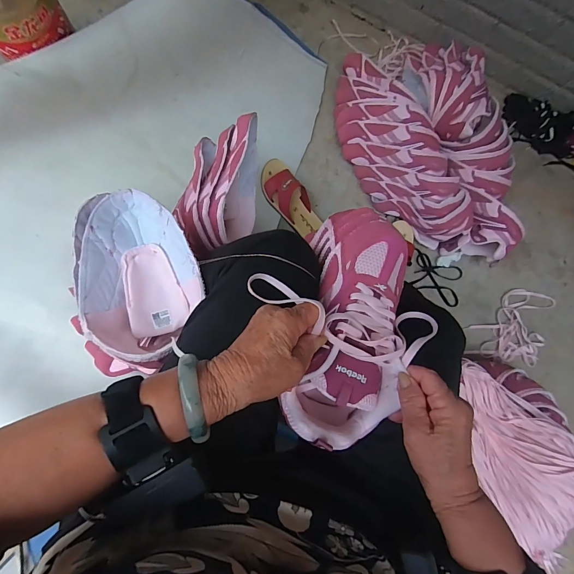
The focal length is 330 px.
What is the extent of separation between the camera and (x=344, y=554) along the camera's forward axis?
0.269 meters

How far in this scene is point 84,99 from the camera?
67.3 cm

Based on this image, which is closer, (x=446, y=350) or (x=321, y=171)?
(x=446, y=350)

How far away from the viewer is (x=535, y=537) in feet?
1.920

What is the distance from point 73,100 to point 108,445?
72.8 cm

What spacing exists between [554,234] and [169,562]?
1.078 m

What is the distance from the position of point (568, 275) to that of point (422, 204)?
0.480 meters

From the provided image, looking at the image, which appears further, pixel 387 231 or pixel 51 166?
pixel 51 166

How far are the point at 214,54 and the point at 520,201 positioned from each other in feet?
2.831

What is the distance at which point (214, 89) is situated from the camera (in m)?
0.804

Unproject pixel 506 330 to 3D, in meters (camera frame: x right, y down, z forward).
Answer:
(0.560, 0.111, 0.845)

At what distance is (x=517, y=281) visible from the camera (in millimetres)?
864

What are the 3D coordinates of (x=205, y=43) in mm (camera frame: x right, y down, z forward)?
(-179, -539, 733)

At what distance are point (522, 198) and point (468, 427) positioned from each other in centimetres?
85.7

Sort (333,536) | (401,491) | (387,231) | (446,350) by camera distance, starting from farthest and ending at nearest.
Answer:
(446,350) → (387,231) → (401,491) → (333,536)

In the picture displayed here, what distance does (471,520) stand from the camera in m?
0.263

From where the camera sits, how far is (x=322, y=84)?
2.851ft

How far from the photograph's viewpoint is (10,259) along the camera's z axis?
0.732m

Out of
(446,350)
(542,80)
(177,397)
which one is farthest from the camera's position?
(542,80)

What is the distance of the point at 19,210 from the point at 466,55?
1.059 metres

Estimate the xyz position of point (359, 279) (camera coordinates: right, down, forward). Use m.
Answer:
(0.079, -0.008, 0.360)

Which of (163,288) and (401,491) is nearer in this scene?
(401,491)

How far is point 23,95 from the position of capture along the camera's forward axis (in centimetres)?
63.7
